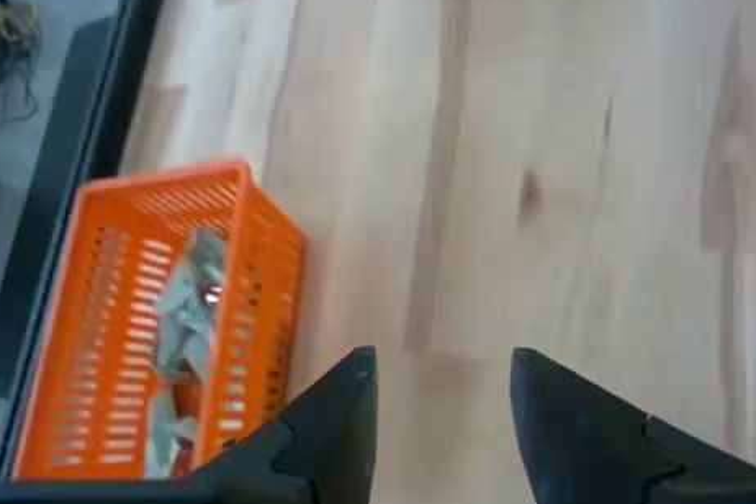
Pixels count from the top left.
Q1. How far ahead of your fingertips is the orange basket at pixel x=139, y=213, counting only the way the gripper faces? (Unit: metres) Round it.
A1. 0.17 m from the fingertips.

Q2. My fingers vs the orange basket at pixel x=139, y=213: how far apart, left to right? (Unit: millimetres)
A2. Just about 142 mm left.

